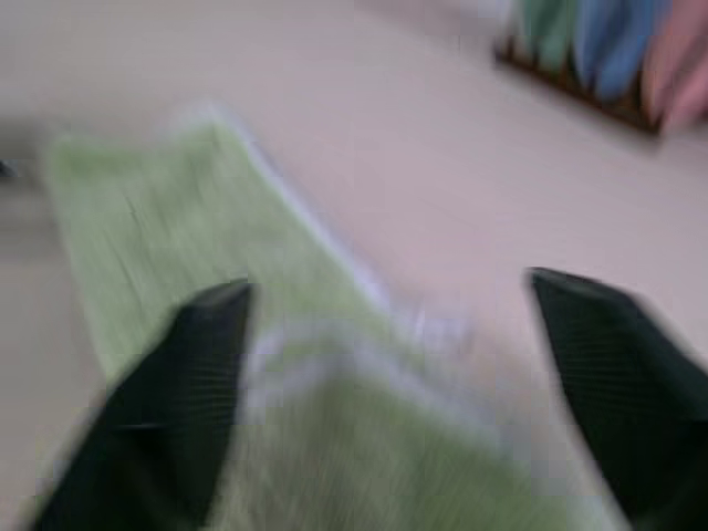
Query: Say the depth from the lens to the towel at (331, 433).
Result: 5.8 inches or so.
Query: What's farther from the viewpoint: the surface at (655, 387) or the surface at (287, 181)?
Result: Looks like the surface at (287, 181).
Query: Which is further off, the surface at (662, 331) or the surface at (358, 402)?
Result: The surface at (358, 402), by depth.
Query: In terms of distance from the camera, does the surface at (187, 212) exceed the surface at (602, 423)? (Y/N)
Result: Y
